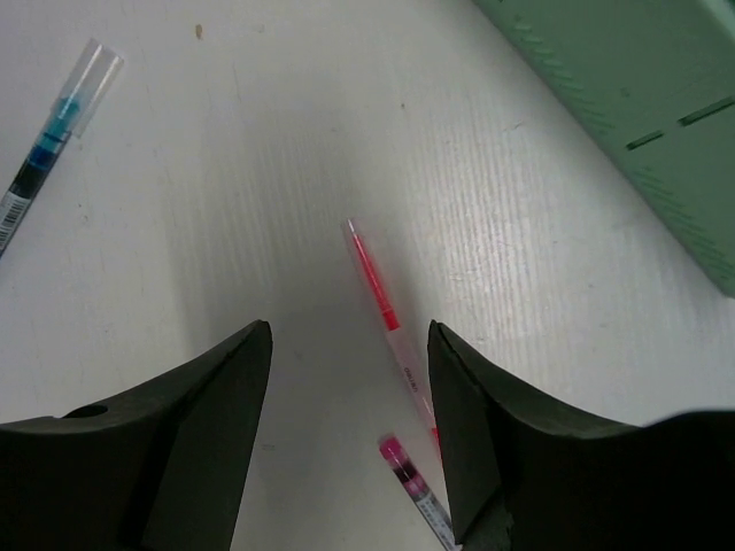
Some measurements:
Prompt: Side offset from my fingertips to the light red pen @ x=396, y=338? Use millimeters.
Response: 20 millimeters to the right

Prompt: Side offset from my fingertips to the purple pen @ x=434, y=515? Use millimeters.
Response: 39 millimeters to the right

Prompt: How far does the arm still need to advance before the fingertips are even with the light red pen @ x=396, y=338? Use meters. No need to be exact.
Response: 0.03 meters

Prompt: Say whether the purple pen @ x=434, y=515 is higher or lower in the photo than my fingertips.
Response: lower

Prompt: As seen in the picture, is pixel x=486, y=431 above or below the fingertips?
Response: below

